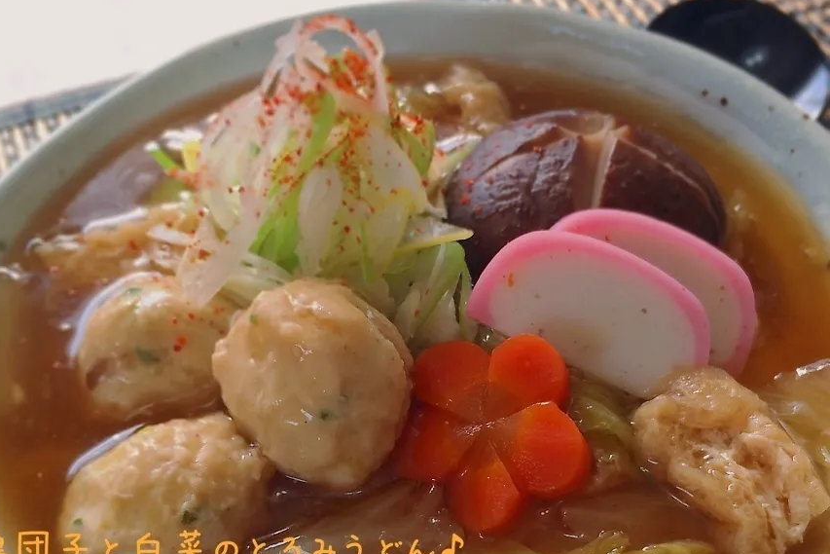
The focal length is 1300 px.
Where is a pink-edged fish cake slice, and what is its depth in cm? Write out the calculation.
Pixel: (594, 308)
Edges: (485, 269), (708, 350)
Apparent span = sqrt((708 - 485)^2 + (350 - 269)^2) = 237 px
True span: about 4.6 cm
Distance from the camera = focal length * true span / apparent span = 1300 * 4.6 / 237 = 25.2 cm
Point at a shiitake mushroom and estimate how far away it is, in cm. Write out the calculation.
Pixel: (575, 179)
Edges: (447, 187), (707, 175)
Apparent span = sqrt((707 - 447)^2 + (187 - 175)^2) = 260 px
True span: about 5.4 cm
Distance from the camera = focal length * true span / apparent span = 1300 * 5.4 / 260 = 27.0 cm
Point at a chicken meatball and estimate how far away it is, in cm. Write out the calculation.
Pixel: (316, 381)
Edges: (260, 295), (375, 470)
Apparent span = sqrt((375 - 260)^2 + (470 - 295)^2) = 209 px
True span: about 3.9 cm
Distance from the camera = focal length * true span / apparent span = 1300 * 3.9 / 209 = 24.3 cm
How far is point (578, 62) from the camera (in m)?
0.318
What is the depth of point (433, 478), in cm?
25.2
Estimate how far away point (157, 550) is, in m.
0.239
